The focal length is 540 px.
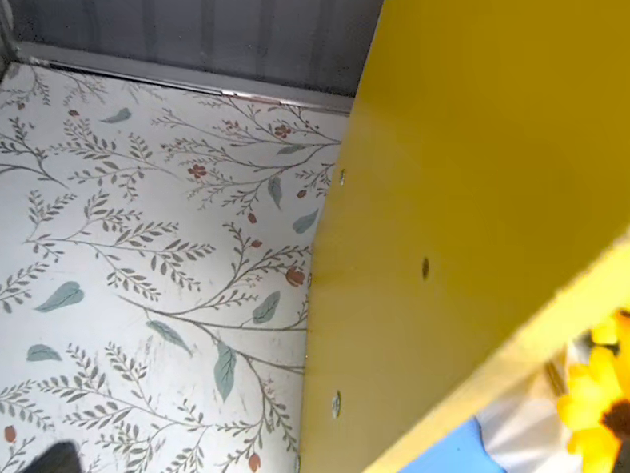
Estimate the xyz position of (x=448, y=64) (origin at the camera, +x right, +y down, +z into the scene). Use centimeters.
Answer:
(4.0, -4.9, 15.5)

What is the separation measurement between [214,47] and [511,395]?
434mm

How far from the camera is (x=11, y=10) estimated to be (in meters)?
0.523

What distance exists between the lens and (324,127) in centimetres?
53.2

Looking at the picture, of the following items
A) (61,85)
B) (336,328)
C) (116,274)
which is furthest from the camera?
(61,85)

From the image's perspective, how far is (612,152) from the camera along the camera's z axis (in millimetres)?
78

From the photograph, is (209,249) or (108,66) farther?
(108,66)

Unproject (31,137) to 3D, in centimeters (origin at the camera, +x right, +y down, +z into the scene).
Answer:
(-24.3, -8.2, 47.1)

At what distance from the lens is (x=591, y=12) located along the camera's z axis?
3.35 inches

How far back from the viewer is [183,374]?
402 mm

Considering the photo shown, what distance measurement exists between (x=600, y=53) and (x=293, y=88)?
1.618ft

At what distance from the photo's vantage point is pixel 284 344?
42.4 cm

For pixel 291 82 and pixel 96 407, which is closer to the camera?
pixel 96 407

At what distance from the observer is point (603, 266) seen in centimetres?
8.0

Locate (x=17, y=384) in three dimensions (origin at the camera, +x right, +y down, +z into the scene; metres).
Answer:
(-0.195, 0.088, 0.382)

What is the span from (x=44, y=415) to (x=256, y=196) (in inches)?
8.43

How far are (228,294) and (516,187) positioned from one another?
34.9 centimetres

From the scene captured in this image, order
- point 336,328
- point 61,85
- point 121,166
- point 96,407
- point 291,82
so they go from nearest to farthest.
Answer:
point 336,328
point 96,407
point 121,166
point 61,85
point 291,82

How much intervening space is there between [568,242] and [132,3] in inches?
20.32

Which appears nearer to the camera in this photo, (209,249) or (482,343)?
(482,343)

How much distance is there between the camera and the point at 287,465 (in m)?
0.386

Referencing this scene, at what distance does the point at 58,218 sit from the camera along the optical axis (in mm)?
441

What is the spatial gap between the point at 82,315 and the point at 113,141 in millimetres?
152
